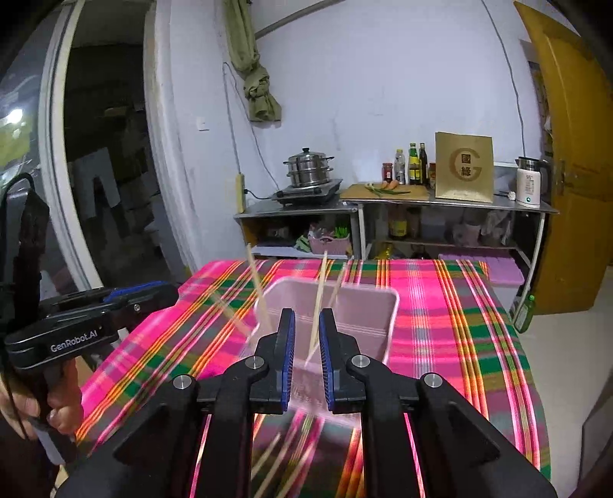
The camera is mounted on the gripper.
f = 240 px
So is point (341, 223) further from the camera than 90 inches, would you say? no
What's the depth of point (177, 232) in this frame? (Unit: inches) 46.9 inches
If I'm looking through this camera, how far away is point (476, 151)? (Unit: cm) 73.1 centimeters
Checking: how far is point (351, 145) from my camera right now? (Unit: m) 1.369 meters
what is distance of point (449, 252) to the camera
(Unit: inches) 48.9 inches
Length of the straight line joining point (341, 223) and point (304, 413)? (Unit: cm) 104.7 centimeters
